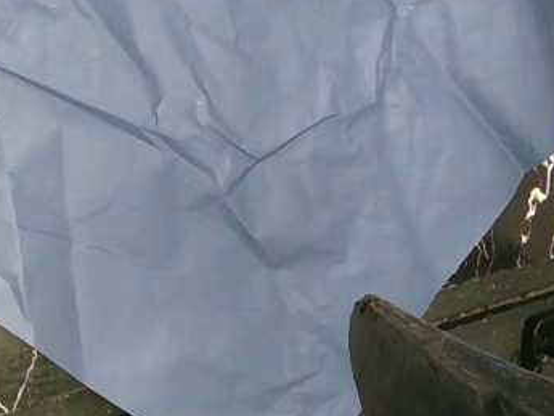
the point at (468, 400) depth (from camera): 4 inches
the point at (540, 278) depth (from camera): 22 inches
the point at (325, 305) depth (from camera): 16 inches
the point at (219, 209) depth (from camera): 14 inches
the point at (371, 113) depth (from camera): 16 inches
